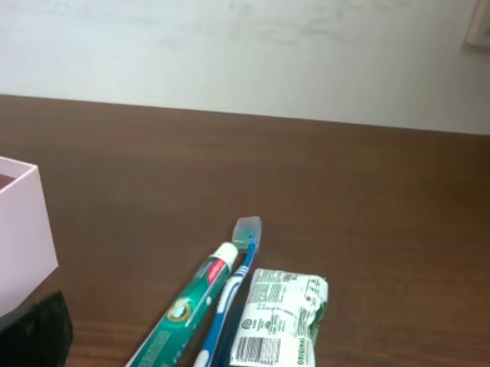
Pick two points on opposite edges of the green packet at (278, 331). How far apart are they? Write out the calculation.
Real size ≈ 4.9 cm
Edges: (239, 327), (316, 335)
Apparent size = √((316 - 239)² + (335 - 327)²) = 77 px
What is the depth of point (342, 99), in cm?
62.2
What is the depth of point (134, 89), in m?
0.603
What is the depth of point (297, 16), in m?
0.559
